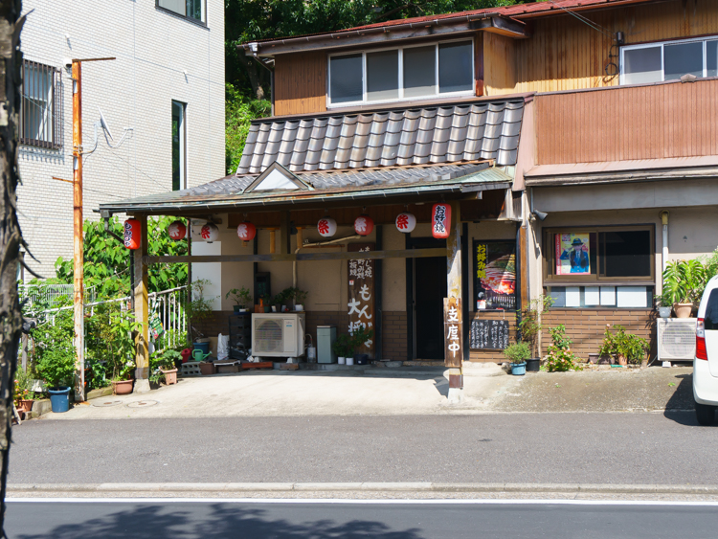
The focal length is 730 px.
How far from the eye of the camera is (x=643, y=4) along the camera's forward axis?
1443 centimetres

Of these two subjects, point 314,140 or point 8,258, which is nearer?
point 8,258

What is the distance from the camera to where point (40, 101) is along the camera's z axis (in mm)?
15930

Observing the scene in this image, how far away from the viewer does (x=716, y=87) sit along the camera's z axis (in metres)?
13.1

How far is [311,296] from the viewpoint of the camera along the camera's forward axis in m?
15.8

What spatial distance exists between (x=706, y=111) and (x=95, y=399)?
12.0 m

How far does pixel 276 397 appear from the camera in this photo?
1228 centimetres

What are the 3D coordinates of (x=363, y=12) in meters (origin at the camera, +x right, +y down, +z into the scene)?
(0.15, -9.23, 26.14)

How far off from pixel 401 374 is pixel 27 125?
961 centimetres

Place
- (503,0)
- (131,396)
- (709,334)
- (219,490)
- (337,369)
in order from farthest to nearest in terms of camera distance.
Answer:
(503,0) > (337,369) > (131,396) > (709,334) > (219,490)

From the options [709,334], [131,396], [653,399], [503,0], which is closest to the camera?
[709,334]

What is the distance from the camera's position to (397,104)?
49.0 feet

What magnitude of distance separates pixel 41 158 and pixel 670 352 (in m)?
13.3

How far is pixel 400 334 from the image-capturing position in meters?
15.1

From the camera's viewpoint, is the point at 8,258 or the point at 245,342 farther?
the point at 245,342

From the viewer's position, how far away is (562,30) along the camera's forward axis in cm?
1505

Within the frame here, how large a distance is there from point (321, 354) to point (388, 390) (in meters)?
3.19

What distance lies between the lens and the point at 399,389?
12.4 meters

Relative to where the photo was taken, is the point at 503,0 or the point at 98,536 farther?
the point at 503,0

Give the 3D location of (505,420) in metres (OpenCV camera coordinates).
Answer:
(2.02, 2.08, 9.98)

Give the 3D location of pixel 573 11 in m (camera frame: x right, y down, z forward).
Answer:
(4.33, -5.19, 14.66)

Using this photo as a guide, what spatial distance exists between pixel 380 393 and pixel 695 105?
25.4 ft

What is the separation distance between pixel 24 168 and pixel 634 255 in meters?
12.6
